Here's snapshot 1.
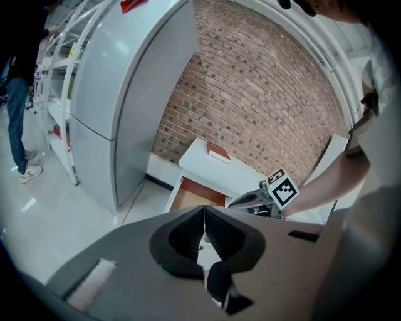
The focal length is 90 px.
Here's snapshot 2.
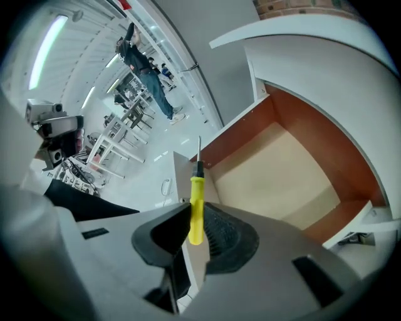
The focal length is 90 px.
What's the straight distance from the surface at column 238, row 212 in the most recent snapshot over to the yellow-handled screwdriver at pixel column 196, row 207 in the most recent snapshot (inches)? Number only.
1.9
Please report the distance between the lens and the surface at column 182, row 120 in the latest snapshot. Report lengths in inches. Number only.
60.8
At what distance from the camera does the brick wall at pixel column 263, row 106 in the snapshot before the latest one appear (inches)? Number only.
30.2
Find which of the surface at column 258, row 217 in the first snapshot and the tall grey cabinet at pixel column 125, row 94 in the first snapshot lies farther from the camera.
tall grey cabinet at pixel column 125, row 94 in the first snapshot
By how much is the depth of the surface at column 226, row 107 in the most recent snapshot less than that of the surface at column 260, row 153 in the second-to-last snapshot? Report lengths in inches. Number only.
14.3
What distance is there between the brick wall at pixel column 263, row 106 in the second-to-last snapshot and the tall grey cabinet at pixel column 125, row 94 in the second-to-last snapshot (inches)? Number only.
42.8
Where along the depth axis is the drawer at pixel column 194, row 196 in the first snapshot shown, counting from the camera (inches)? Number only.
22.6
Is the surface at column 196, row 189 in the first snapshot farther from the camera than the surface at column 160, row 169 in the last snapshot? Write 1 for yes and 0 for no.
0
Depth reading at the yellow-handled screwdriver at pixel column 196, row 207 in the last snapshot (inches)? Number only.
4.1
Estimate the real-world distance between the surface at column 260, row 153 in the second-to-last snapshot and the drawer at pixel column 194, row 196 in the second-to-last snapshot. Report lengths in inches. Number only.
33.5
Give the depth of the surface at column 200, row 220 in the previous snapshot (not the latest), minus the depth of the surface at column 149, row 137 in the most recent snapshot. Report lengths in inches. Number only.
-68.1
